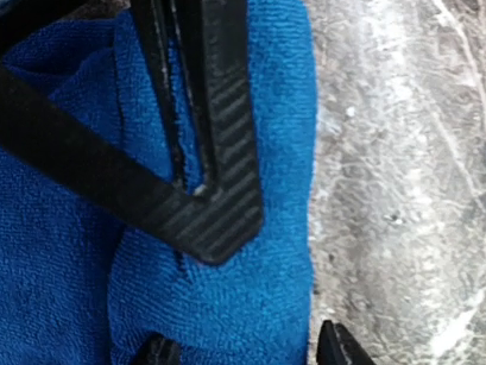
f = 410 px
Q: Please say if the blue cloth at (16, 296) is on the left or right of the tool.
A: I'd say left.
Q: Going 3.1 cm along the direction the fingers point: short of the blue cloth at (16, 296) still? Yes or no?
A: No
